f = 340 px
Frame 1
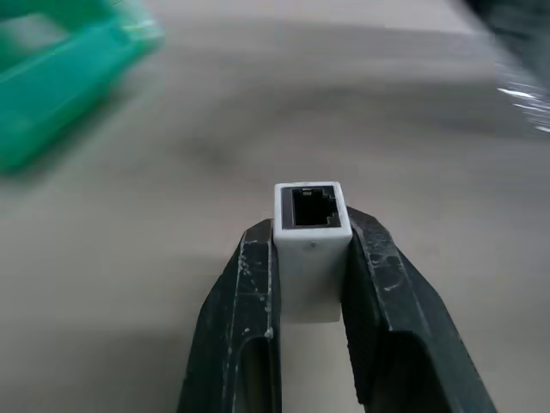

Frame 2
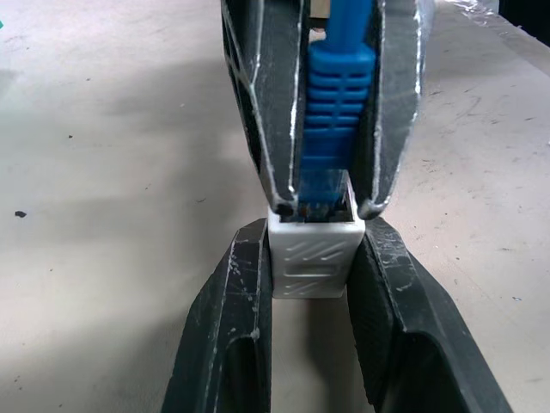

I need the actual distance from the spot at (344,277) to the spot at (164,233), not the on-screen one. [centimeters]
5.4 cm
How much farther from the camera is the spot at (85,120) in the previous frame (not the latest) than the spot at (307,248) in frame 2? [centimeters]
11.0 cm
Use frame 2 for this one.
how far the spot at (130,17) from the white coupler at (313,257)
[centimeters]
20.1 cm
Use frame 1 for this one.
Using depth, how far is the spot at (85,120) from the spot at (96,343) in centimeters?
13.9 cm
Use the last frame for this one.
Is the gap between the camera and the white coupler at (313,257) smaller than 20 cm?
yes
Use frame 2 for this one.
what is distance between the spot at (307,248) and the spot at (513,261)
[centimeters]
6.2 cm
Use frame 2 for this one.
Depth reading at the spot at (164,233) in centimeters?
10.1 cm
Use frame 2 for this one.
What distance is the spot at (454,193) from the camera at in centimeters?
11.0 cm
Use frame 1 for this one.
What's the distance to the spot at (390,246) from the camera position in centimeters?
7.1 cm
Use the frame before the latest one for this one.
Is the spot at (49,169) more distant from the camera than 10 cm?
yes
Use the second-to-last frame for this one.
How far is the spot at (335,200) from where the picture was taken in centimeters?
8.5 cm
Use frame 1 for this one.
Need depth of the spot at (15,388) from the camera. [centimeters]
9.0 cm
